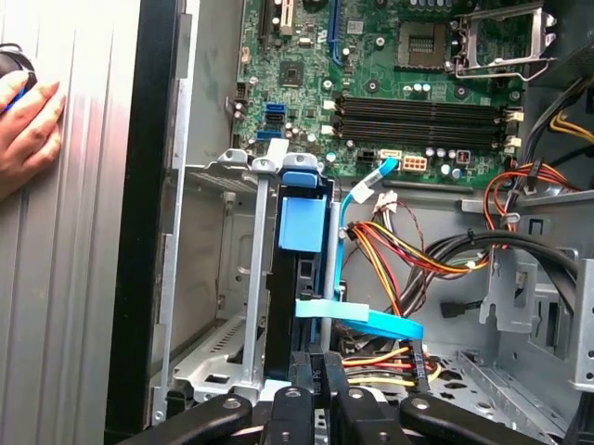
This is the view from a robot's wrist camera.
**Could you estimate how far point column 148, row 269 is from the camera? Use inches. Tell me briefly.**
The camera is separated from point column 148, row 269 by 6.8 in.

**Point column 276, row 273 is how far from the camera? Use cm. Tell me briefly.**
Point column 276, row 273 lies at roughly 18.6 cm from the camera.

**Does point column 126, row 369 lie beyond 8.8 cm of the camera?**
Yep

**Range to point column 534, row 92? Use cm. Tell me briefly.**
Seen from the camera, point column 534, row 92 lies at a depth of 31.1 cm.

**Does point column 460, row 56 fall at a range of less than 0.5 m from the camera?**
Yep

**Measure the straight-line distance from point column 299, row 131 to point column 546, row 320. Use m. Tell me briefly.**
Between point column 299, row 131 and point column 546, row 320, the distance is 0.265 m.

